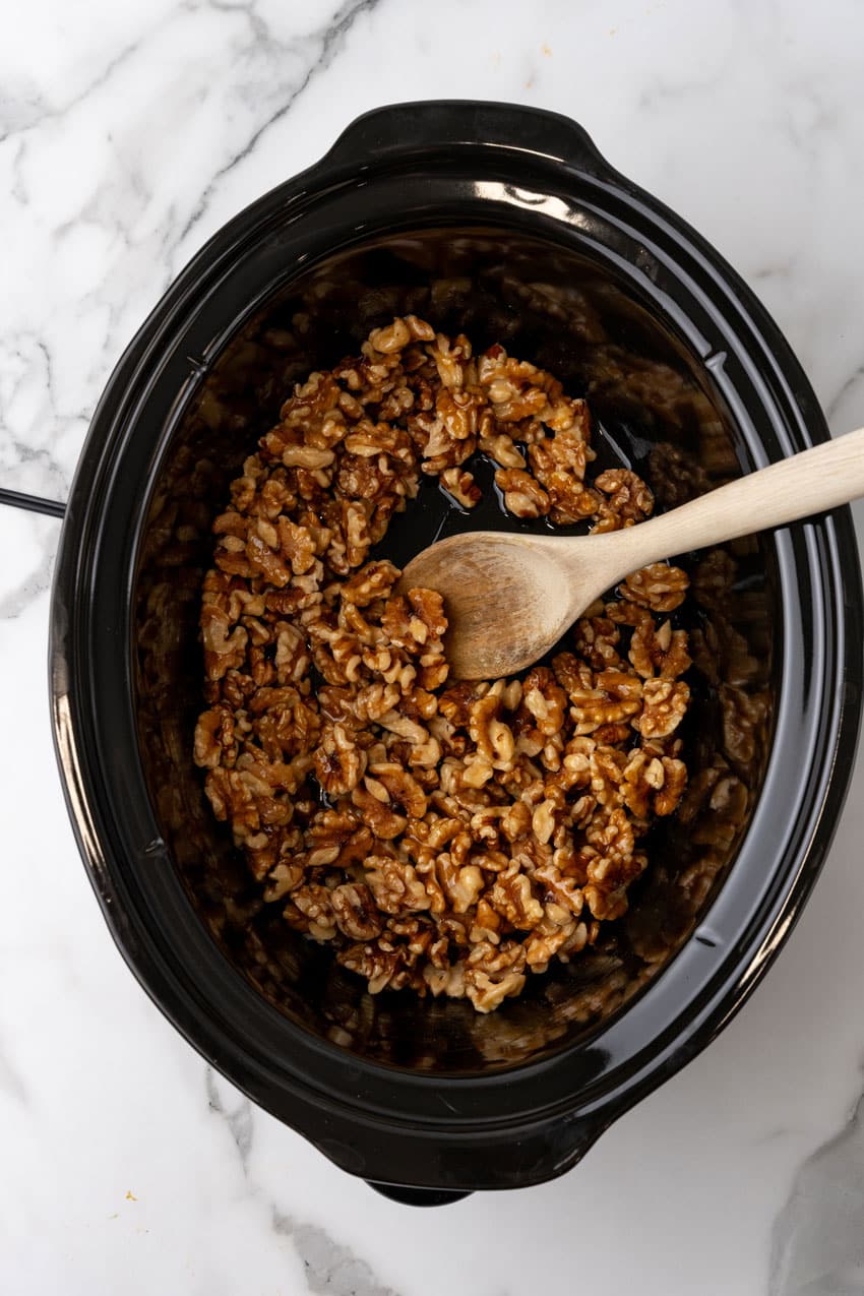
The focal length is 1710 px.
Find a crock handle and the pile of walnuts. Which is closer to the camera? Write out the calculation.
Crock handle: pixel (468, 131), depth ≈ 55.8 cm
Pile of walnuts: pixel (381, 703), depth ≈ 62.1 cm
Depths: 55.8 < 62.1
Answer: crock handle
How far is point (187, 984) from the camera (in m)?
0.553
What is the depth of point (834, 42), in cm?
66.0
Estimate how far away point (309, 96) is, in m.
0.666
